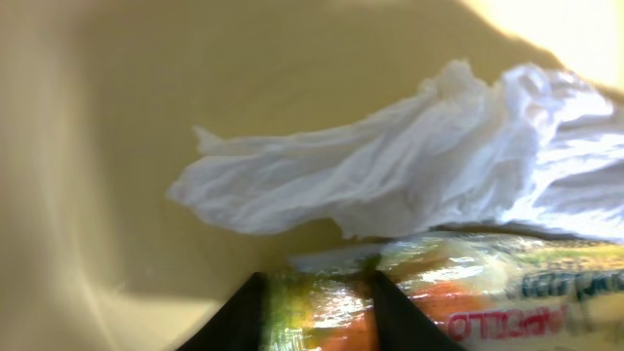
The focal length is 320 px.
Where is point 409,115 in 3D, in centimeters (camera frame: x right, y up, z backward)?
(2.4, 1.6, -8.2)

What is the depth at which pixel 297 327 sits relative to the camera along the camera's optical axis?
0.08m

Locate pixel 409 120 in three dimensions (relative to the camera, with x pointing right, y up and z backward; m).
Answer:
(0.025, 0.014, -0.082)

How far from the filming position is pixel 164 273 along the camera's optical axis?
0.09 m

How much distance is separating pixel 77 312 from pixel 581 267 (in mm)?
138

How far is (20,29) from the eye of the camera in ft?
0.21

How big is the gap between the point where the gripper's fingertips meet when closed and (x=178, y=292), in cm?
4.0

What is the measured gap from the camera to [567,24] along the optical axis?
0.270 ft

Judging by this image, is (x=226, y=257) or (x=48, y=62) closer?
(x=48, y=62)

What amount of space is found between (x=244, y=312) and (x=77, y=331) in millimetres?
55

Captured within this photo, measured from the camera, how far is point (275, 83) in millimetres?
84

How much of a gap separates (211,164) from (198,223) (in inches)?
0.74

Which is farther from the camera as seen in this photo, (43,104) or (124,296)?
(124,296)

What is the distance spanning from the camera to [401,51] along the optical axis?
8.5 centimetres

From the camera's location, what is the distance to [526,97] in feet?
0.27

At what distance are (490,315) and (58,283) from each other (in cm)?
11.5

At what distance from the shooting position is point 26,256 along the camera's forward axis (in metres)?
0.08

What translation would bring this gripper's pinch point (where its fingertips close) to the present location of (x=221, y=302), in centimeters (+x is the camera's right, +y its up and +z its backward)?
(-2.8, -0.6, -0.3)

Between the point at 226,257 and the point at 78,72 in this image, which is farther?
the point at 226,257

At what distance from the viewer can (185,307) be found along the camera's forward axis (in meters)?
0.10

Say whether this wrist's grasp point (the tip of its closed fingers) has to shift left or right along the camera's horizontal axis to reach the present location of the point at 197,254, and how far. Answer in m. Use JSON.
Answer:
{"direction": "left", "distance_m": 0.034}

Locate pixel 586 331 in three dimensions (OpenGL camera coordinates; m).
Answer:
(0.072, -0.041, -0.083)

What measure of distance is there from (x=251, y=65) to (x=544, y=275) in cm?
9.5
